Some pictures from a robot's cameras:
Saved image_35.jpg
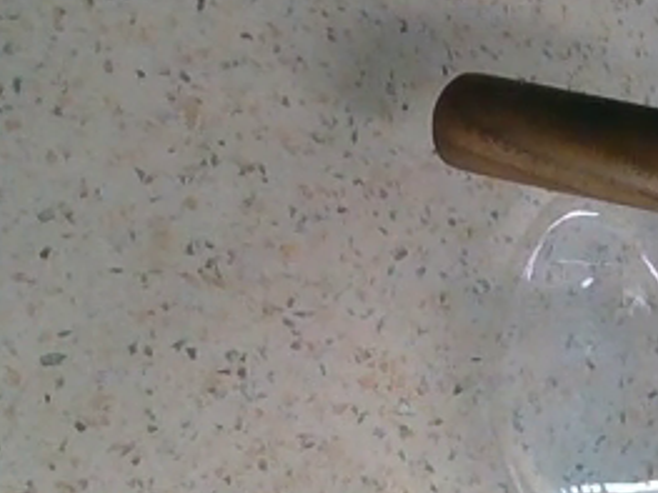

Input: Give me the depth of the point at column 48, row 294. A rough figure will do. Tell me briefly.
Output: Depth: 7 in.
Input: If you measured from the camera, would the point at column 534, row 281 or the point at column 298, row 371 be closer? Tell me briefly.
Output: Going with the point at column 298, row 371.
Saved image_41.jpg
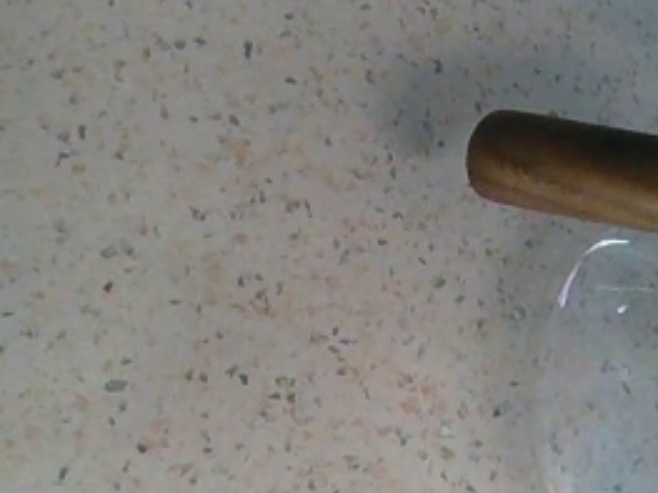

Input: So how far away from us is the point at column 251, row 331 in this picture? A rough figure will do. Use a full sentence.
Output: The camera is 9 in from the point at column 251, row 331.
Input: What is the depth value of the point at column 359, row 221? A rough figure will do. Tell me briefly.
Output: Roughly 10 in.
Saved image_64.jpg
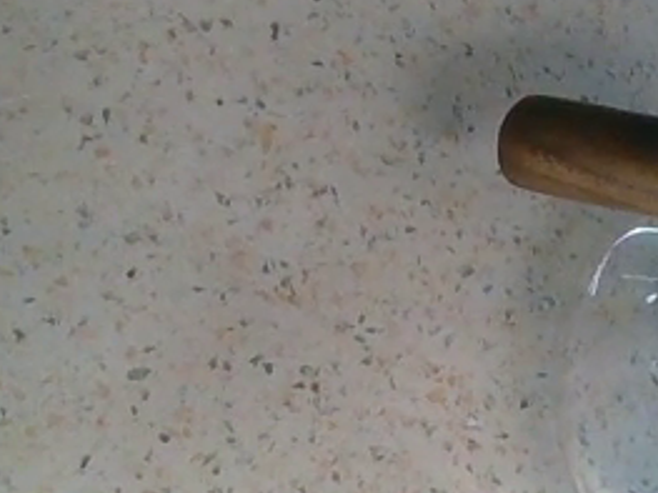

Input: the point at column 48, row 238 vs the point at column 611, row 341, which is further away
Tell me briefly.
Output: I'd go with the point at column 611, row 341.
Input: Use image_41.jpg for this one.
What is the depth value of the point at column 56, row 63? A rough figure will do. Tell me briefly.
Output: Close to 8 in.
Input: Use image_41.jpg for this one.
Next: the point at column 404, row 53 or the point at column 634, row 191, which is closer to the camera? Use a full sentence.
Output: The point at column 634, row 191 is closer to the camera.
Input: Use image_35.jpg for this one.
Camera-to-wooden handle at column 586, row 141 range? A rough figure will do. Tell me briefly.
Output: That's 8 in.
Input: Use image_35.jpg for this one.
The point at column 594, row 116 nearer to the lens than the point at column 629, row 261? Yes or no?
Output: yes
